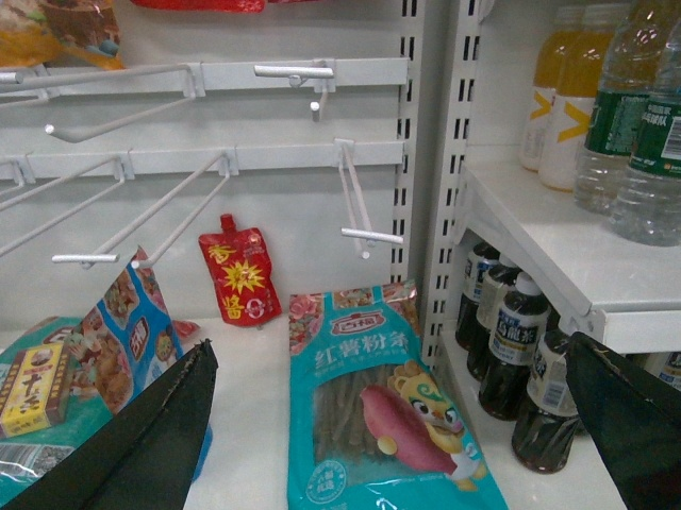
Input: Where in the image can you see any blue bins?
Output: no blue bins in this image
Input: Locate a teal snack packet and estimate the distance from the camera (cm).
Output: (x=378, y=404), 46.7 cm
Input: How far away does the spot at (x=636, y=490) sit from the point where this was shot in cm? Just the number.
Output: 8.1
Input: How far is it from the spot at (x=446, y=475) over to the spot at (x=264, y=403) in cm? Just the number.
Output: 23.8
